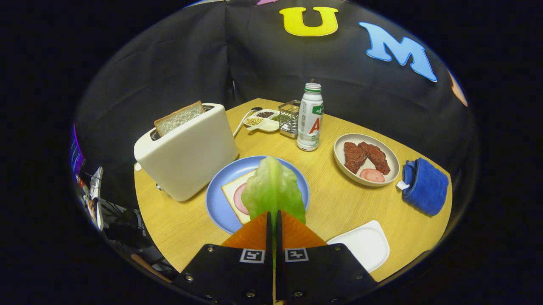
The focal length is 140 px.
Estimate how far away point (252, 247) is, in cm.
7.4
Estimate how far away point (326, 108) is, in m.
0.600
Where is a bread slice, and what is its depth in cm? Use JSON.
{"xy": [231, 195], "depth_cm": 25.7}
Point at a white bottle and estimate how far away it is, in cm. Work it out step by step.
Location: (309, 119)
Opposite edges: (298, 115), (322, 118)
Apparent size = √((322 - 298)² + (118 - 115)²) = 24 px
Physical size ≈ 5.7 cm
Depth = focal length · physical size / apparent size = 140 · 5.7 / 24 = 33.2 cm
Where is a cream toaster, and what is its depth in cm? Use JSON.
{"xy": [186, 151], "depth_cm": 22.7}
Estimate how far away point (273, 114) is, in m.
0.543
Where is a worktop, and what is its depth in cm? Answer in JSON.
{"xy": [335, 199], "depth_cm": 26.7}
